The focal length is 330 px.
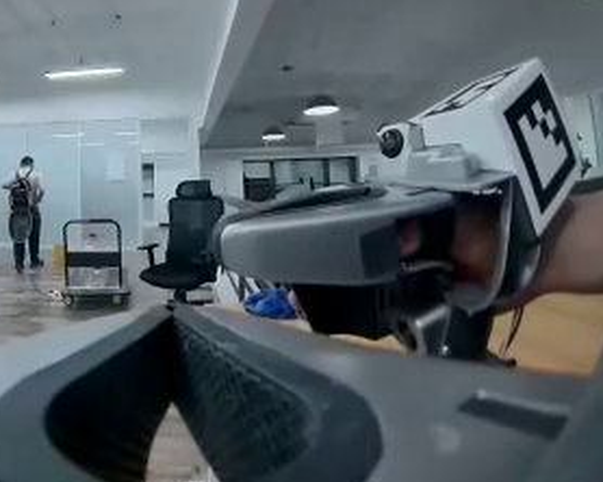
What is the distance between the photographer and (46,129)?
4069 millimetres

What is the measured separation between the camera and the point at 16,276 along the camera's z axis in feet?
9.573

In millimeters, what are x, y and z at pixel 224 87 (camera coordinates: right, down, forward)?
(-716, -1564, 3108)

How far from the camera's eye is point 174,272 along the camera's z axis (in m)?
2.402

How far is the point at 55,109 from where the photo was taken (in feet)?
13.382

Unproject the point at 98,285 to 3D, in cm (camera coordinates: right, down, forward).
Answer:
(-167.4, 47.0, 251.7)

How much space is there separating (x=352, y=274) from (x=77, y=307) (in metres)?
3.068

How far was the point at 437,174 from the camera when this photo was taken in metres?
0.176

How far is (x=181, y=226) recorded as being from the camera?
2641 mm

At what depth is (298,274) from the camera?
150 millimetres

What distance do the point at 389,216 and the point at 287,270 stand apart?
4.8 cm

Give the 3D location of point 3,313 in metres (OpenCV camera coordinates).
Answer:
(-2.320, 0.783, 2.024)

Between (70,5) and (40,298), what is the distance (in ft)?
11.973

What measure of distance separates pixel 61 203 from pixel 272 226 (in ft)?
18.737

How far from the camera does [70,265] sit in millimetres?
2356

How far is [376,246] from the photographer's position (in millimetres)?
144
